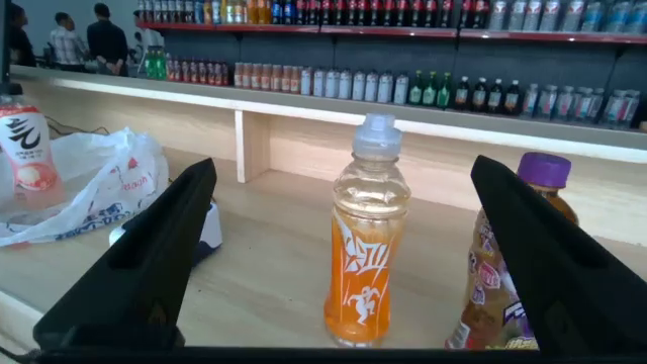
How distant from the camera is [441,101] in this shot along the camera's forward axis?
6.430ft

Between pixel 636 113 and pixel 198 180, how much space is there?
2.220m

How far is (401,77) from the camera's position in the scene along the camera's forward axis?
2.022 m

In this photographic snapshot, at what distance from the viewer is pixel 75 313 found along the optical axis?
63 mm

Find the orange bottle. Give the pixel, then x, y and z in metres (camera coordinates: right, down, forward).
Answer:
(369, 243), at (0.041, 0.053, 0.281)

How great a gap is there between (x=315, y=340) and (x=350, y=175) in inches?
6.49

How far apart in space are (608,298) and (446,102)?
6.791ft

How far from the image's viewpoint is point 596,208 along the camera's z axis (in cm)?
51.4

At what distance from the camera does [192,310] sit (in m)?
0.343

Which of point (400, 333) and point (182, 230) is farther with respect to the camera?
point (400, 333)

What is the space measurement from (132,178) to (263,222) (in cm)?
22.3

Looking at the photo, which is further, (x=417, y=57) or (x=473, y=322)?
(x=417, y=57)

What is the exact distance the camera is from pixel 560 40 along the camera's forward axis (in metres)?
1.714

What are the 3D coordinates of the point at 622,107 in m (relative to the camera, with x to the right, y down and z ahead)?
(1.483, -0.362, 1.595)

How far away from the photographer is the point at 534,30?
169.1 cm

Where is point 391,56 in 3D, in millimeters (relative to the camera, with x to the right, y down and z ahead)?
(468, -828, 2163)

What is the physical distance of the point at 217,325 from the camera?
32.6 centimetres

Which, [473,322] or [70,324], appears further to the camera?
[473,322]
